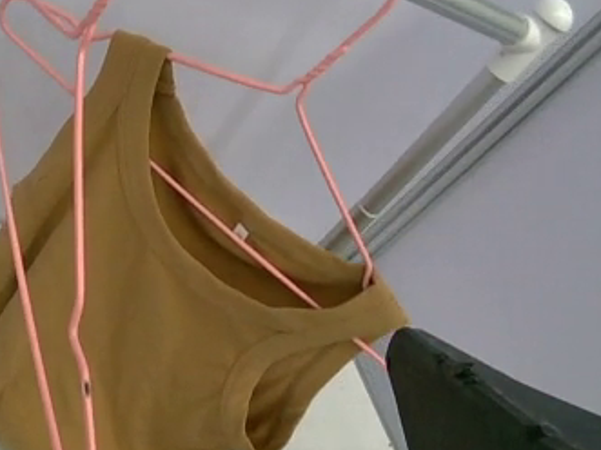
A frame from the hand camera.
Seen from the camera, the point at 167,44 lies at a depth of 67.8 centimeters.
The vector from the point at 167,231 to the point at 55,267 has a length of 10.2 centimeters.
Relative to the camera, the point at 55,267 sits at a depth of 54.2 centimeters.
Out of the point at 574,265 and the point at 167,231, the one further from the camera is the point at 574,265.
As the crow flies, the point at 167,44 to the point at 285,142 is 23.3 centimeters.
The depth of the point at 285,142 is 87.0 centimeters.
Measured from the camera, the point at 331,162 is 94.0 centimeters away.
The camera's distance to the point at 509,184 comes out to 98.5 centimeters.
